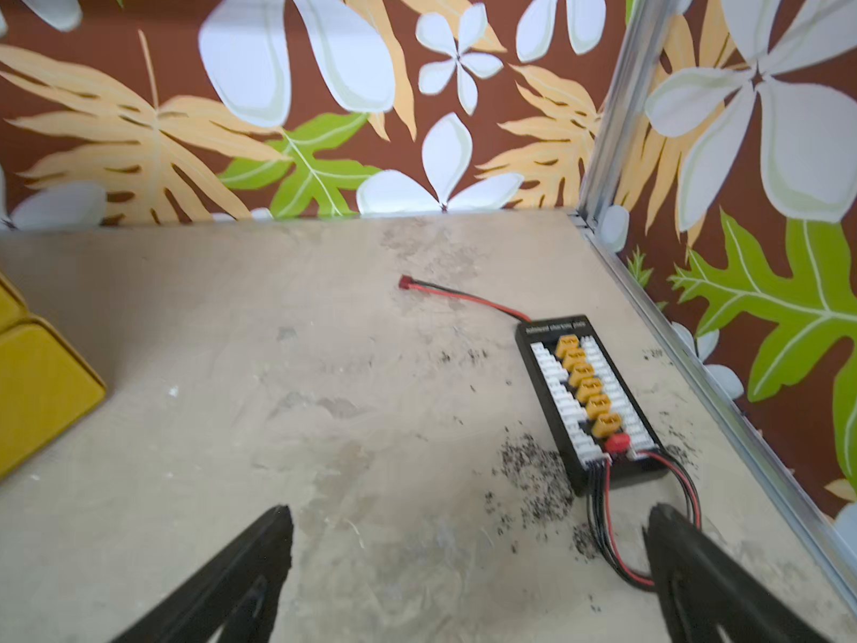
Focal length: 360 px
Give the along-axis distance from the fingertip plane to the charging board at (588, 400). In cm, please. 15.0 centimetres
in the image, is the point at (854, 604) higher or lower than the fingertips lower
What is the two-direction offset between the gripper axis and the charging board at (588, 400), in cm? right: 8.7 centimetres / down: 7.9 centimetres
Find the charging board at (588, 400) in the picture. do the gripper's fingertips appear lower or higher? lower
